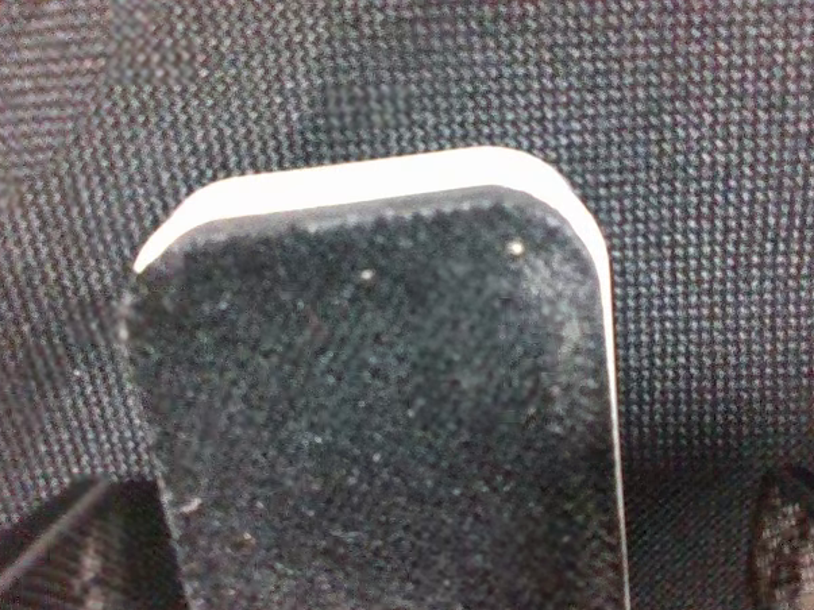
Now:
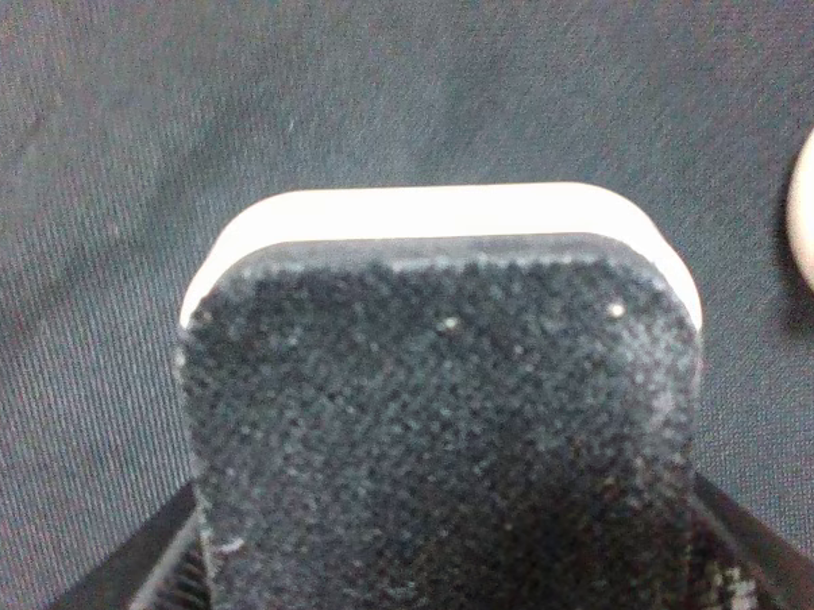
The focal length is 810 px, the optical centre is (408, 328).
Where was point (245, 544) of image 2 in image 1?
moved
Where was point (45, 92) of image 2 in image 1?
out of view
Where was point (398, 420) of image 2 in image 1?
moved
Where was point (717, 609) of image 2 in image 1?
on the gripper
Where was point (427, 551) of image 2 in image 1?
moved
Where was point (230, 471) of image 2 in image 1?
moved
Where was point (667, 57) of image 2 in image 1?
out of view
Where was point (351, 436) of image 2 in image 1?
moved
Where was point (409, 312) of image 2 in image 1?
moved
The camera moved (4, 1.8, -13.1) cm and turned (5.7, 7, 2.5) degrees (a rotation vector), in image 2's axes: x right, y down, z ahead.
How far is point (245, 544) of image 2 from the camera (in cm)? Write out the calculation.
Match in image 1: it moved, so can't triangulate
Estimated depth: about 9.1 cm
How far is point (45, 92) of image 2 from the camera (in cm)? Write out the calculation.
Match in image 1: out of view, so can't triangulate
Estimated depth: about 23.1 cm
